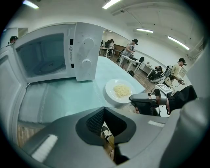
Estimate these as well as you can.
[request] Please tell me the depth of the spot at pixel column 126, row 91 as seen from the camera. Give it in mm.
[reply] roughly 232 millimeters
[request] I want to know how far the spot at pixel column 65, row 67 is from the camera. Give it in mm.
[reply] roughly 245 millimeters
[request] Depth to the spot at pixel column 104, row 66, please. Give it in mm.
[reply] roughly 501 millimeters
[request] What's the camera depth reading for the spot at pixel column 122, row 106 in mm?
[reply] roughly 201 millimeters
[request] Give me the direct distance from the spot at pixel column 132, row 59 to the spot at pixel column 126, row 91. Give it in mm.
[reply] roughly 1980 millimeters
